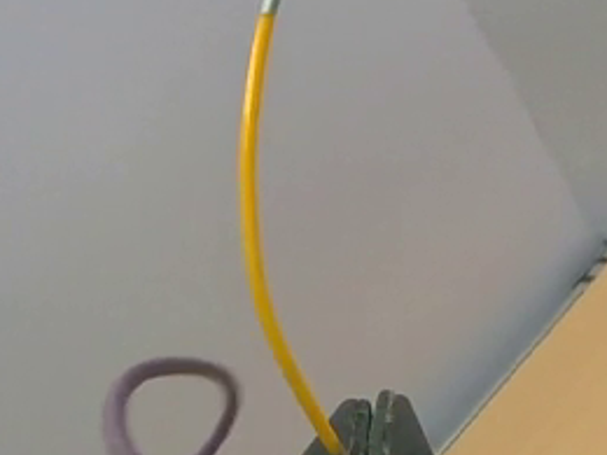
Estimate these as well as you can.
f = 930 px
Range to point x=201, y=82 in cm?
About 76.2 centimeters.
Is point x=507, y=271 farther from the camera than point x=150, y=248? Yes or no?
yes
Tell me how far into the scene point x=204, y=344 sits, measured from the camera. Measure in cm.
Looks like 78.7 centimeters.
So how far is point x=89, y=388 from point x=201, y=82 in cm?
Approximately 25.9 centimeters.
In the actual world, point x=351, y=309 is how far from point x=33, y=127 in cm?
approx 31.6 centimeters
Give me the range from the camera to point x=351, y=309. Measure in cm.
I'd say 85.0 centimeters.
